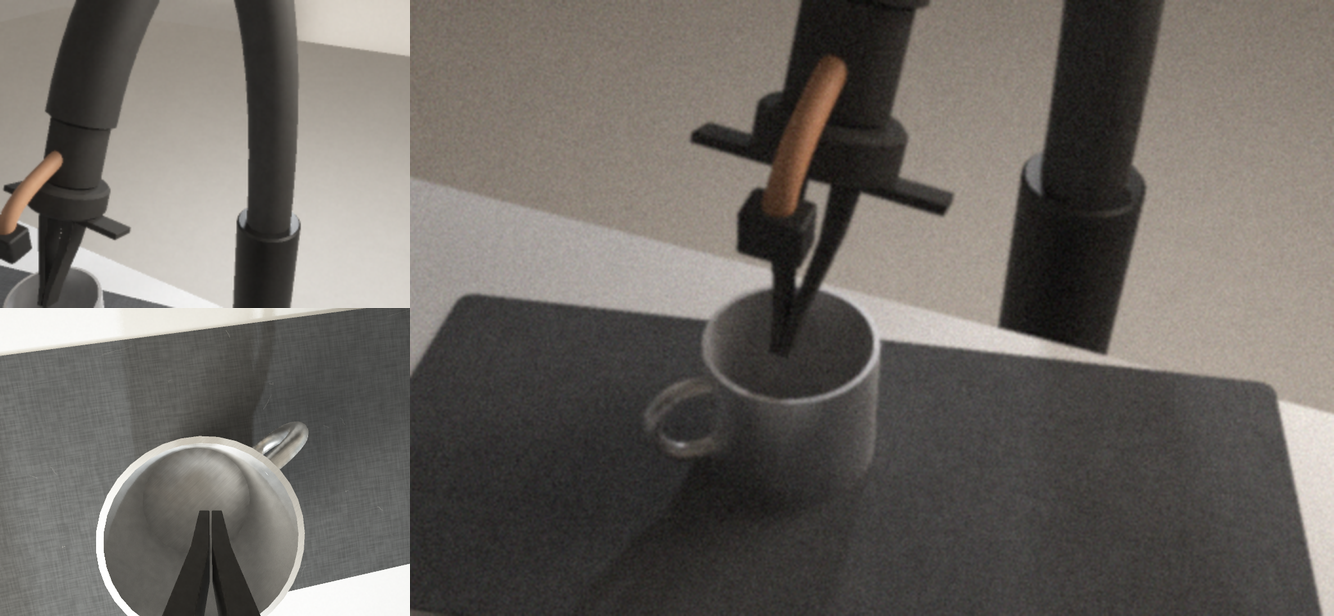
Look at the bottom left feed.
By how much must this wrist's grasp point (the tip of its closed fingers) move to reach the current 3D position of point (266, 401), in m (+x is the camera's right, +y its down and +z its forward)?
(0.048, -0.080, 0.077)

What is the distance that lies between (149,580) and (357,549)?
0.590ft

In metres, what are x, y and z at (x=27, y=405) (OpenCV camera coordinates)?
(-0.134, -0.043, 0.154)

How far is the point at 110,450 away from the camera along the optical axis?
0.16 m

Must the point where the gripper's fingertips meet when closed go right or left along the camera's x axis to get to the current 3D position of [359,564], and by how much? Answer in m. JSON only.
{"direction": "right", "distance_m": 0.135}

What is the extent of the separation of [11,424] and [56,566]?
0.11m

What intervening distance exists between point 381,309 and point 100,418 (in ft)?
0.82

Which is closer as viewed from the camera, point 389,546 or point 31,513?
point 31,513

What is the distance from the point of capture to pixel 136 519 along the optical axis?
13.9 cm

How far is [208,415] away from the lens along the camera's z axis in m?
0.17

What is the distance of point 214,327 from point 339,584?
0.809ft

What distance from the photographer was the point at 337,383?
17.3 centimetres

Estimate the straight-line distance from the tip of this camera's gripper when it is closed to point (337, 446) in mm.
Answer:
146

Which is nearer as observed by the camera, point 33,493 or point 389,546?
point 33,493

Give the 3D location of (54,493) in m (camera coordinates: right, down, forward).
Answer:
(-0.117, 0.024, 0.159)

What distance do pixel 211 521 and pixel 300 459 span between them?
92 mm

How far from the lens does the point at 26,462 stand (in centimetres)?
15.6

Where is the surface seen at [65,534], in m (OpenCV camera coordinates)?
(-0.110, 0.057, 0.161)

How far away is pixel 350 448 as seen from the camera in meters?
0.18

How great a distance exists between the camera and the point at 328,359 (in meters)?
0.17

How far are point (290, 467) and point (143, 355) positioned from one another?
150 millimetres

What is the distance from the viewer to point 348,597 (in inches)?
7.26

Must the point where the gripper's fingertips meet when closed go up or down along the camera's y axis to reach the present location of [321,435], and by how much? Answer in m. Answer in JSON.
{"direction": "up", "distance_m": 0.052}

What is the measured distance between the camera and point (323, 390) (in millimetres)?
172
